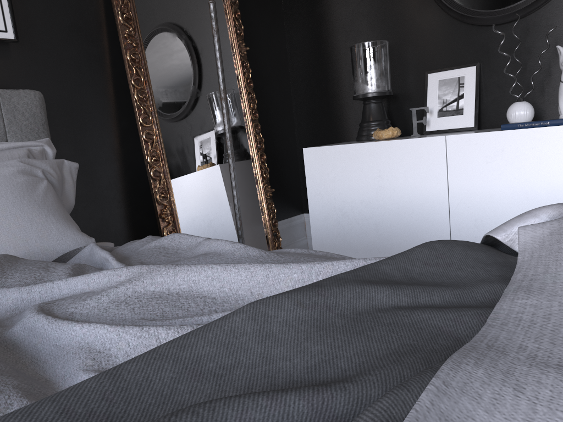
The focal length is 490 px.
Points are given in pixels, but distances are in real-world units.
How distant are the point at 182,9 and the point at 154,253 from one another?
6.90ft

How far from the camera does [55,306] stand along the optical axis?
887 mm

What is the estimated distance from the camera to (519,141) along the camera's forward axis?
2338 millimetres

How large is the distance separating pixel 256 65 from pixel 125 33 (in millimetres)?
1161

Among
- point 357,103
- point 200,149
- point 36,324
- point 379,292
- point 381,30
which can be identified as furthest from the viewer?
point 357,103

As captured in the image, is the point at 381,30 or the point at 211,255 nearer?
the point at 211,255

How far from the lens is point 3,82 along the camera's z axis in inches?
87.6

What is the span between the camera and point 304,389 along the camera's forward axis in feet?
1.55

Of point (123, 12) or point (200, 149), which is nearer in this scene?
point (123, 12)

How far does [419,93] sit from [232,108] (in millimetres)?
1252

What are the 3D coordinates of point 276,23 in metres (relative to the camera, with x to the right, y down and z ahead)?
(-0.04, -1.51, 3.72)

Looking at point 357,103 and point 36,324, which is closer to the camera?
point 36,324

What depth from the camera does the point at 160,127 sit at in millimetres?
2762

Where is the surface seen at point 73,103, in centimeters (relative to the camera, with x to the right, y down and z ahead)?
(-106, -60, 248)

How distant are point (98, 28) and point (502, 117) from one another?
2378mm

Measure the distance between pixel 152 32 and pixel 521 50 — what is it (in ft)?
6.98

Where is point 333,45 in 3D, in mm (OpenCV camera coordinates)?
(381, -1284, 3577)

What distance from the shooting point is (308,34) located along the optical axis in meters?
3.69

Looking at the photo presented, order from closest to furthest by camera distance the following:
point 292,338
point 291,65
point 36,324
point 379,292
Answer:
point 292,338 < point 379,292 < point 36,324 < point 291,65

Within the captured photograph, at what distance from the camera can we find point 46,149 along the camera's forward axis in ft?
7.15

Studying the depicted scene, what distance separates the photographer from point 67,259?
5.32 ft

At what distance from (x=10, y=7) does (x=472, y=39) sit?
2.52 m

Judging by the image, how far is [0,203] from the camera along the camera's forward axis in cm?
153
